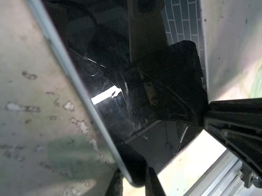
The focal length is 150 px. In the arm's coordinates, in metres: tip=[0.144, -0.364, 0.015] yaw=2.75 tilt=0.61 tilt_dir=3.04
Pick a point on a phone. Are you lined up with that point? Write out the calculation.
Phone: at (133, 121)
Spot straight below the gripper: (130, 174)
Offset right in the image: about 0.003 m
Offset up in the image: about 0.032 m
Image right, in the arm's axes = (cos(yaw), sin(yaw)) = (cos(2.75), sin(2.75)) = (-0.924, 0.382)
Image up, in the arm's axes = (-sin(yaw), cos(yaw)) = (-0.382, -0.924)
Move = offset right * image right + offset up * image up = 0.003 * (-0.924, 0.382) + 0.032 * (-0.382, -0.924) = (-0.015, -0.028) m
Target = tip + move = (0.144, -0.364) + (-0.015, -0.028) = (0.129, -0.392) m
Length of the move = sqrt((-0.015)^2 + (-0.028)^2) = 0.032 m
Lined up (within 0.02 m)? 0.032 >= 0.02, so no
